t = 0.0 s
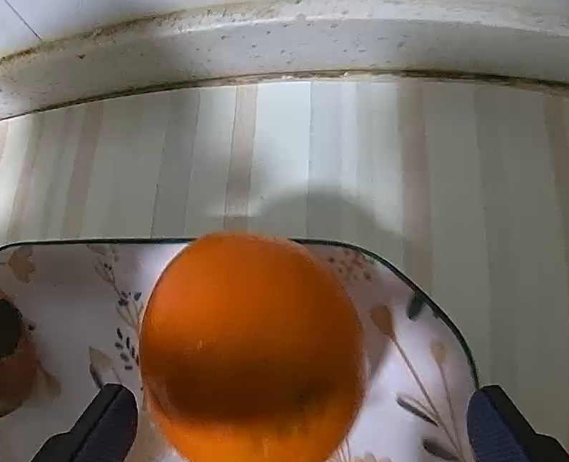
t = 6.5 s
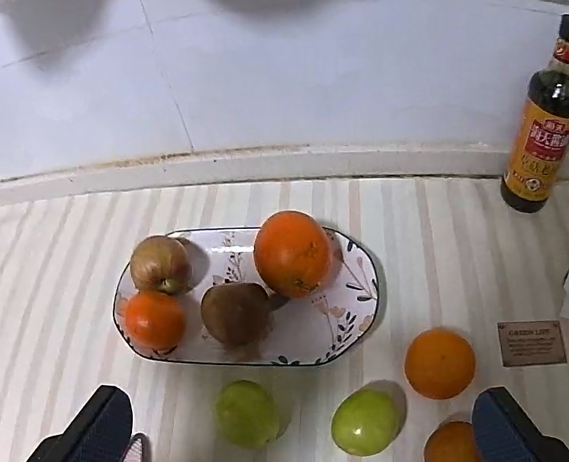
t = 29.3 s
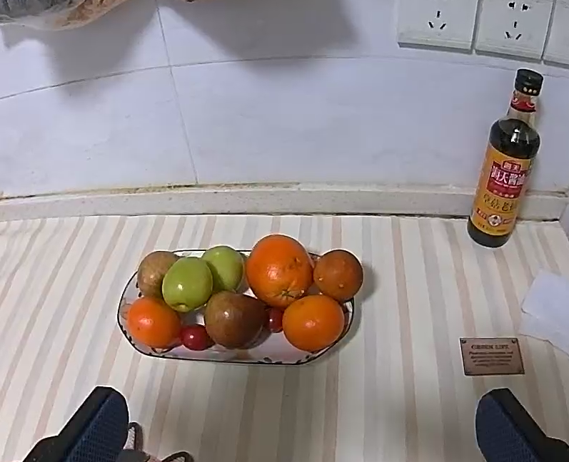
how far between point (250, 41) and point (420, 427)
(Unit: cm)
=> Just about 44.9 cm.
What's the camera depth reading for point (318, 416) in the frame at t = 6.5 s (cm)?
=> About 37.3 cm.
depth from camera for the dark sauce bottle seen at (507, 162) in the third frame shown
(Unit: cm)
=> About 46.5 cm.
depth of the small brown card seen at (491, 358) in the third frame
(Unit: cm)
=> It's roughly 44.0 cm from the lens.
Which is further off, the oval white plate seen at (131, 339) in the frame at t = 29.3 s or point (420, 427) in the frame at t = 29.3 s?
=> The oval white plate seen at (131, 339) in the frame at t = 29.3 s, by depth.
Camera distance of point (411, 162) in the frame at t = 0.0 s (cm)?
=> 20.3 cm, roughly.
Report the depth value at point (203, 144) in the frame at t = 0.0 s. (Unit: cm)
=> It's about 22.2 cm away.
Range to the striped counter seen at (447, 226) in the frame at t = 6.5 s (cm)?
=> Close to 48.2 cm.
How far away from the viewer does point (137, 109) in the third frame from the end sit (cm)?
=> It's 23.5 cm away.
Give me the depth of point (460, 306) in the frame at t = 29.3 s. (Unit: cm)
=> Its depth is about 49.3 cm.
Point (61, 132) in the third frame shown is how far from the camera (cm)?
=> 56.4 cm.
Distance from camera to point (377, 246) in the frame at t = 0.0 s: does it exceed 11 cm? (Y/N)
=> Y
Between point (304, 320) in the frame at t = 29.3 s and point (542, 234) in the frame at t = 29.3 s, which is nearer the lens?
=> Should be point (304, 320) in the frame at t = 29.3 s.
